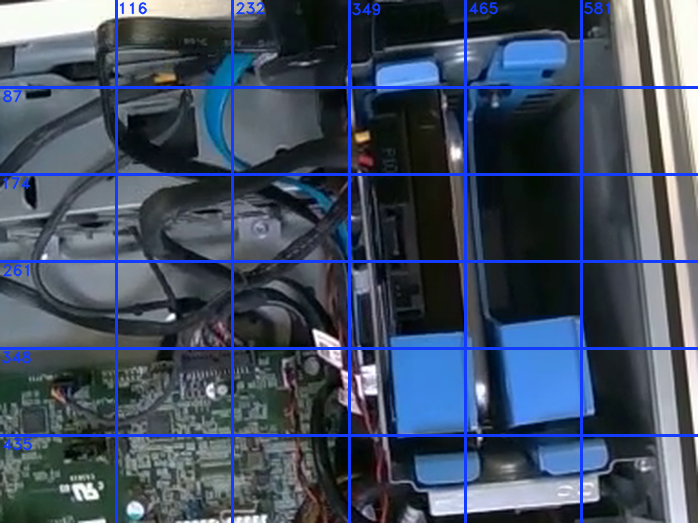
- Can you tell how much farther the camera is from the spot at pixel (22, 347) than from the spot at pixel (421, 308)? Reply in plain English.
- That's about 16cm.
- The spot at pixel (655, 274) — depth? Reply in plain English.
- It's 17cm away.
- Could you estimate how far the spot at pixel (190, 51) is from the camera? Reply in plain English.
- About 18cm from the camera.
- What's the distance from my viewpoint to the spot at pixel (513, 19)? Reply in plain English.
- Around 18cm.
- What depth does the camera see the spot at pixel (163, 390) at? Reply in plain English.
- The depth is 33cm.
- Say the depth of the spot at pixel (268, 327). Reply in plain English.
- The spot at pixel (268, 327) sits about 33cm away.
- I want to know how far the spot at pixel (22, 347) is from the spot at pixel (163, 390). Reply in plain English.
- Best guess: 8cm.
